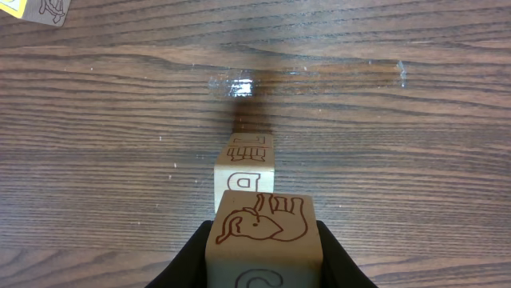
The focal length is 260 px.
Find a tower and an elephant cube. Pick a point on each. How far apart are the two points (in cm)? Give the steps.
Tower: pixel (245, 169), depth ≈ 12.8 cm
Elephant cube: pixel (262, 227), depth ≈ 7.9 cm
Offset across the image ≈ 1.5 cm
Depth offset = 12.8 - 7.9 = 4.9 cm
Total distance = √(offset across the image² + depth offset²) = √(1.5² + 4.9²) = 5.1 cm
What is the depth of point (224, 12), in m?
0.163
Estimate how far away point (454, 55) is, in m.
0.165
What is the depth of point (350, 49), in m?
0.167
